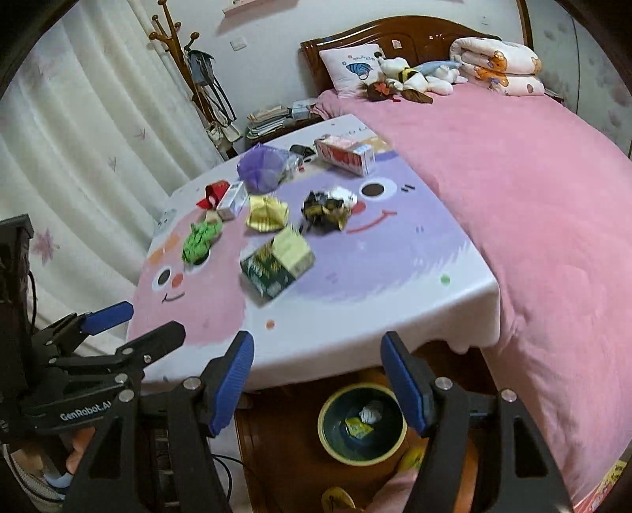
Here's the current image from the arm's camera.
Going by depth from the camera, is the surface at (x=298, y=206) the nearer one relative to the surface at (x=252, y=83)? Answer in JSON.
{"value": true}

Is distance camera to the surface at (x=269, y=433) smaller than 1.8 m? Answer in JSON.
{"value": true}

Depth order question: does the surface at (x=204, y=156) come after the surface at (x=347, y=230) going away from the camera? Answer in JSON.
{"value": true}

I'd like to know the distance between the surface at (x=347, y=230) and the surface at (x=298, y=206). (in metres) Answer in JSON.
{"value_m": 0.12}

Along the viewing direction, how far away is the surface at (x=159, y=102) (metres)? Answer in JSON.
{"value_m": 0.61}

